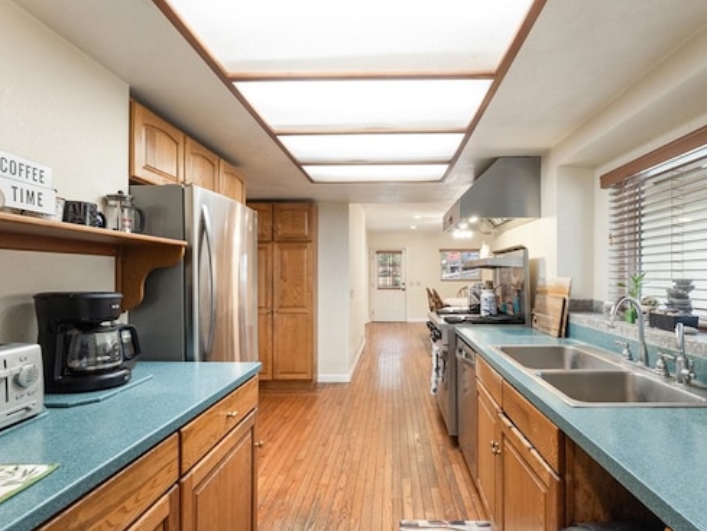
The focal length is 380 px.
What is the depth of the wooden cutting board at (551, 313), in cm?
268.8
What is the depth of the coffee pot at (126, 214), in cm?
169.2
